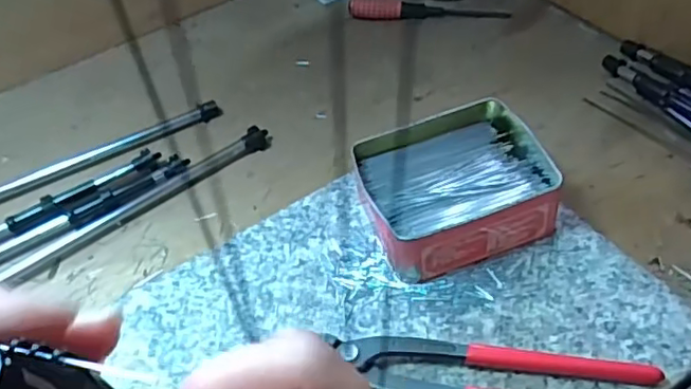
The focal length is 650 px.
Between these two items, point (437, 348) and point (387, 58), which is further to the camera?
point (387, 58)

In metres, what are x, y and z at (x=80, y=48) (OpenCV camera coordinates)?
(-0.265, -0.147, 0.661)

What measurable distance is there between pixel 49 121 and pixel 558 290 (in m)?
0.484

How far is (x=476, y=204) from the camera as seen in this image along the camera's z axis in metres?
0.431

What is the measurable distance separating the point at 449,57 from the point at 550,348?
33.4 centimetres

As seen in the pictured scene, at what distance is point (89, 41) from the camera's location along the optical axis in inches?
26.08

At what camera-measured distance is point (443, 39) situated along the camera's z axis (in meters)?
0.655

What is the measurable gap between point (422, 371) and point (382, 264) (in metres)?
0.081

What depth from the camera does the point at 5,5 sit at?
608 millimetres

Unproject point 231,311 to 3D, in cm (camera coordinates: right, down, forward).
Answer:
(-7.6, 7.8, 43.9)

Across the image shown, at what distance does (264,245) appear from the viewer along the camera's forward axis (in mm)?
471

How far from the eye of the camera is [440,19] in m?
0.680

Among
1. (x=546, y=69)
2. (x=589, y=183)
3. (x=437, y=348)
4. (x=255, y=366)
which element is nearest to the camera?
(x=255, y=366)

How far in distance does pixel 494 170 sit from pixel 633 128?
6.58 inches

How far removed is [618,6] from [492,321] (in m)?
0.359

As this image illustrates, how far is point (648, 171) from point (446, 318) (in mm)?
222

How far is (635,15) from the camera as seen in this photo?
0.590 metres

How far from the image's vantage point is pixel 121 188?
1.797ft

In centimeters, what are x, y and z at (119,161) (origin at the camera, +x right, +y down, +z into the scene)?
(-19.5, -2.9, 56.8)

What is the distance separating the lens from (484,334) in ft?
1.318

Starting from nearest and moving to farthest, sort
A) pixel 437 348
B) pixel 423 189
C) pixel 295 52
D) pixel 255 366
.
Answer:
1. pixel 255 366
2. pixel 437 348
3. pixel 423 189
4. pixel 295 52

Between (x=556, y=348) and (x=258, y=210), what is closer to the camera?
(x=556, y=348)

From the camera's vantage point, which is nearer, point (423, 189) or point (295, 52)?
point (423, 189)
